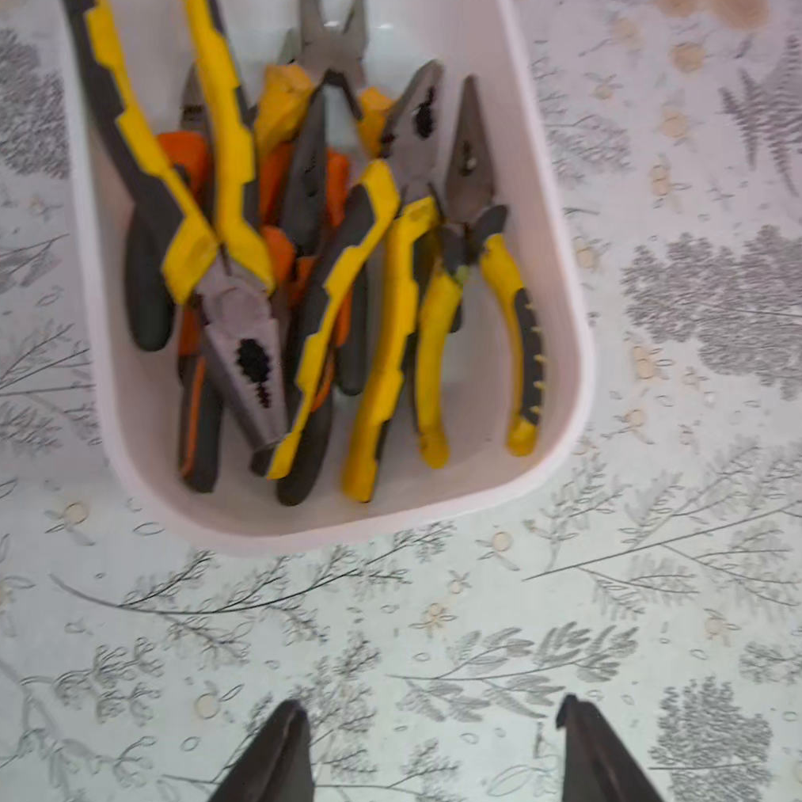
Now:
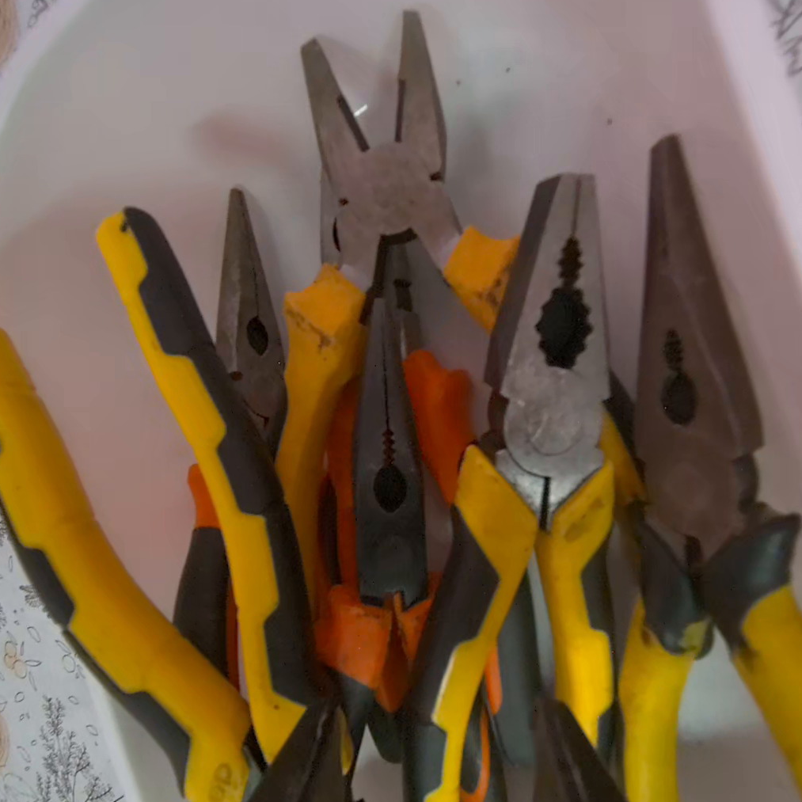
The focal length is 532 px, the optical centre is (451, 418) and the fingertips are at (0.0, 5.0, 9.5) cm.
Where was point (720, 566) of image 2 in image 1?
[477, 226]
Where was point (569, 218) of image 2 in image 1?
[432, 78]
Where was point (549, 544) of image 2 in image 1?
[399, 222]
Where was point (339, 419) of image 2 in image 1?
[280, 147]
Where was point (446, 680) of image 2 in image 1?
[337, 265]
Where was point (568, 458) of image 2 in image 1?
[416, 182]
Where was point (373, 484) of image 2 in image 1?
[301, 176]
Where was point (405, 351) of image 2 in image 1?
[322, 135]
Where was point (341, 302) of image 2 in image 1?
[303, 81]
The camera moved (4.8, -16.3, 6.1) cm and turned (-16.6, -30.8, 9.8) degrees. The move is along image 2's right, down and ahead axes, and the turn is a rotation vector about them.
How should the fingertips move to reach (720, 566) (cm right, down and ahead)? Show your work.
Match in image 1: (477, 226)
Lens distortion: small
With the camera's turn undone = (477, 226) rotated by (16.6, 30.8, -9.8) degrees = (776, -75)
Disparity in y = -75 - 566 = -641 px
Pixels from centre = -75 - 418 = -493 px
Depth = (focal length × move down - pixels from centre × move ahead) / disparity = (532 × (-16.3) - (-493) × 6.1) / (-641) = (-8671.6 - (-3007.3)) / (-641) = -5664.3 / (-641) = 8.8 cm
Right of the camera ≈ 4.5 cm
Down from the camera ≈ 2.3 cm
Offset = (right, down, depth) - fingertips = (4.5, 2.3, 8.8) - (0.0, 5.0, 9.5) = (4.5, -2.7, -0.7) cm
Would the fingertips close on that exact spot? no
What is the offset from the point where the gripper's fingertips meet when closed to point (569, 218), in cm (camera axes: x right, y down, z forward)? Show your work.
Match in image 1: (432, 78)
Lens distortion: small, but non-square pixels can throw off triangulation
Estimated depth ≈ 9.6 cm
Right of the camera ≈ 2.1 cm
Down from the camera ≈ -3.4 cm
Offset = (right, down, depth) - fingertips = (2.1, -3.4, 9.6) - (0.0, 5.0, 9.5) = (2.1, -8.4, 0.1) cm
Would the fingertips close on that exact spot? no
